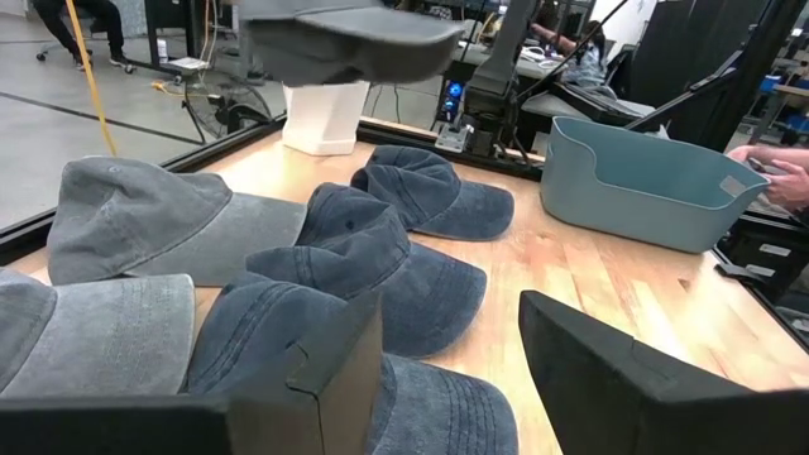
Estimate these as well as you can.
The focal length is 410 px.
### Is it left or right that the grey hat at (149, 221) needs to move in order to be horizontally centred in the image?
right

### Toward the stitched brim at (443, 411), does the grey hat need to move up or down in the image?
down

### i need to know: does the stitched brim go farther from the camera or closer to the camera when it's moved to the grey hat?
farther

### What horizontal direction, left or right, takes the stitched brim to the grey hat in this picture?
left

